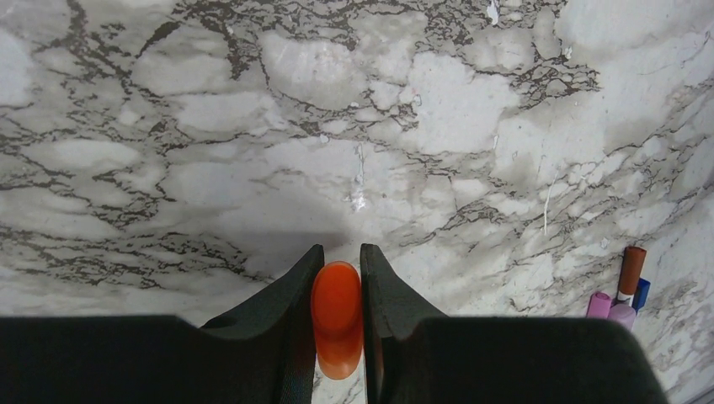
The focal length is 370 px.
distance from camera to the dark red cap at pixel (631, 263) (centimeters): 27.2
the stubby orange pen cap at pixel (337, 318) depth (centimeters): 10.3
real distance the dark red cap at pixel (631, 263) to the stubby orange pen cap at pixel (337, 318) (centimeters): 27.1
the point at (693, 119) observed depth (centimeters): 25.7
